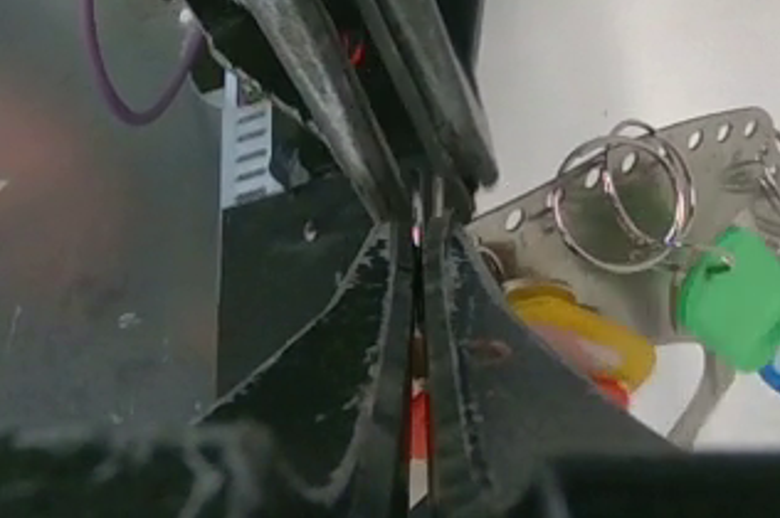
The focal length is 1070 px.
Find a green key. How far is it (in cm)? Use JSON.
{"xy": [739, 304], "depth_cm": 17.9}
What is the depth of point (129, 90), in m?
0.595
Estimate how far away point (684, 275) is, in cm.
17.9
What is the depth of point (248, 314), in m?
0.491
